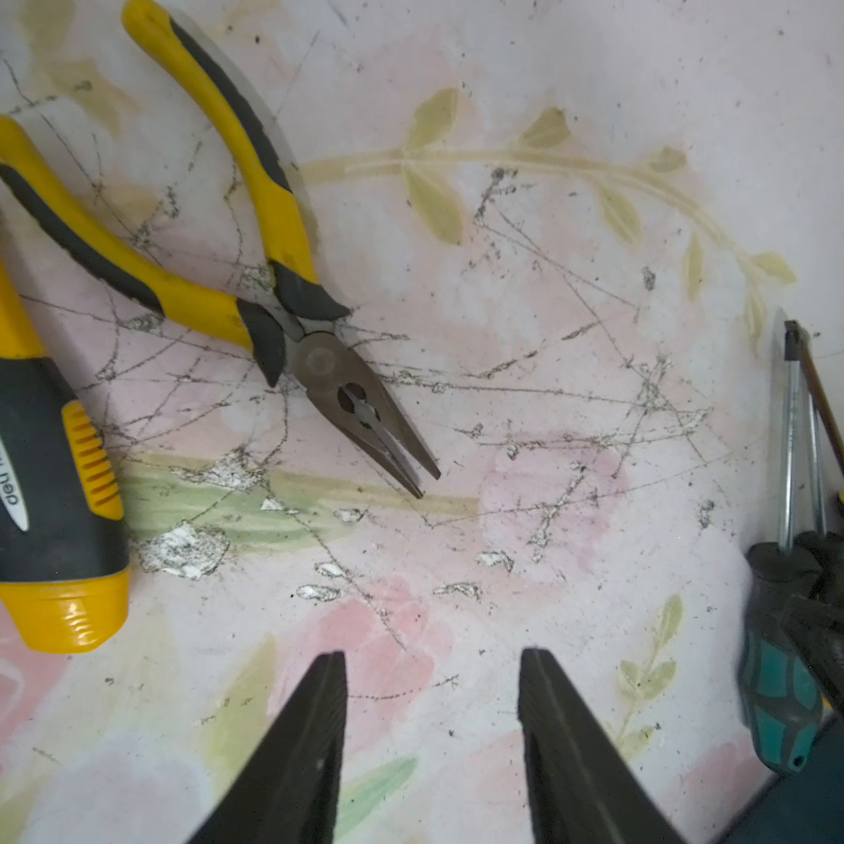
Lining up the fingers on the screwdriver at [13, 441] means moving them four inches left and one inch up.
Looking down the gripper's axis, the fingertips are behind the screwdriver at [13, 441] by two inches.
